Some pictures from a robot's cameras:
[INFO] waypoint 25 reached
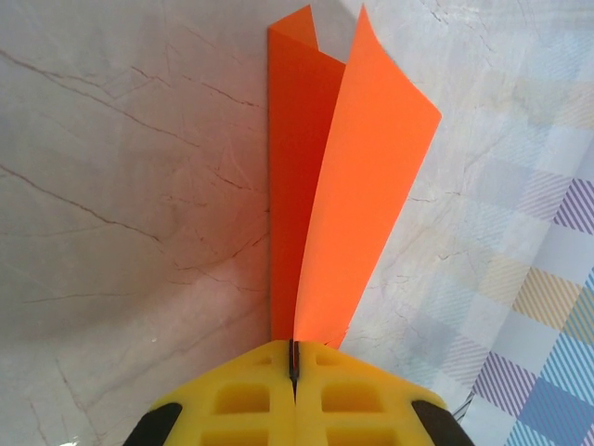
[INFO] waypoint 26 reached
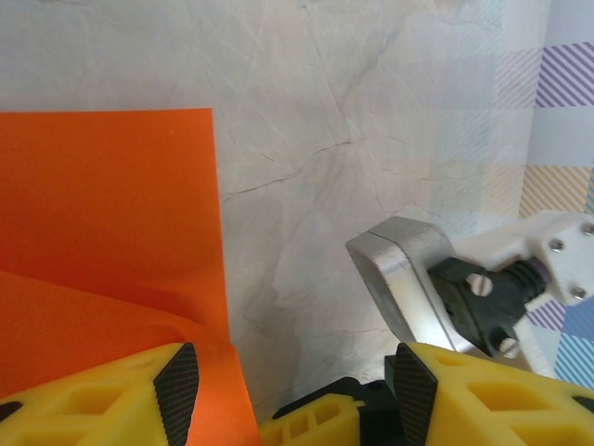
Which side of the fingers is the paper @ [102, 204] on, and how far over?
About 46 mm left.

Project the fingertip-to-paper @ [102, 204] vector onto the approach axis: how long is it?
13 mm.

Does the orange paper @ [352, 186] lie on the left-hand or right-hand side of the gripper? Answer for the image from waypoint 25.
Easy: right.

